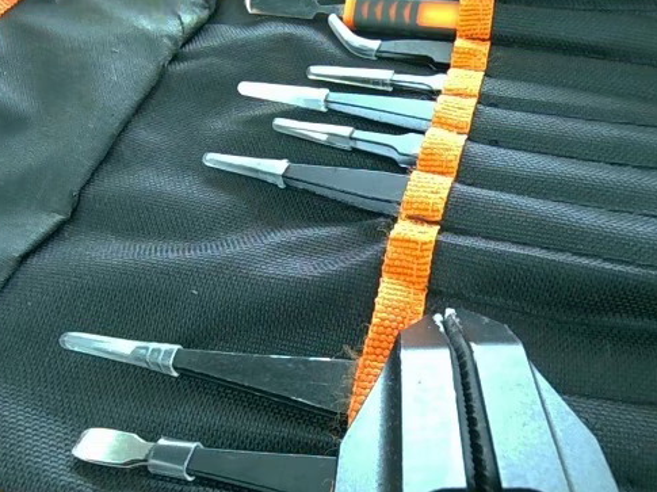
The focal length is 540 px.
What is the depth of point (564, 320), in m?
0.107
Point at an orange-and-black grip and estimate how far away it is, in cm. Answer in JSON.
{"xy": [392, 15], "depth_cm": 15.1}
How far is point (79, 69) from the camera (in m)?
0.141
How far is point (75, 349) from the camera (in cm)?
10.6
